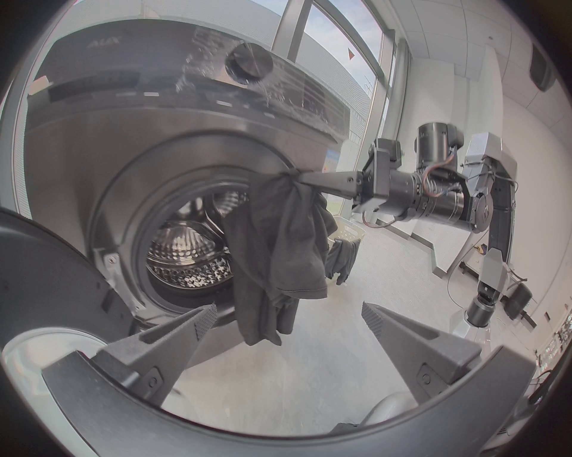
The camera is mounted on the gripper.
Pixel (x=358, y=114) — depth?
135 centimeters
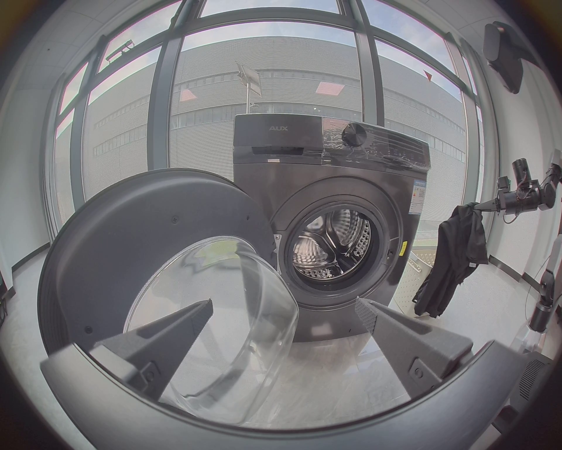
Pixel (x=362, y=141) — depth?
32 centimeters
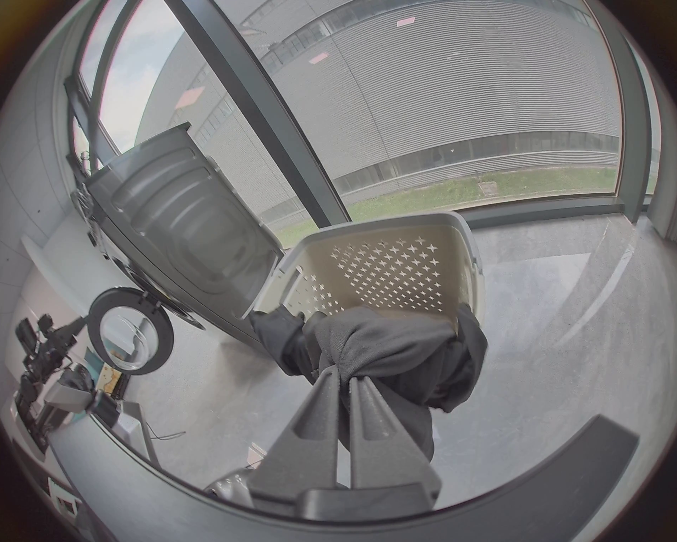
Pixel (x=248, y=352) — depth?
78 centimeters
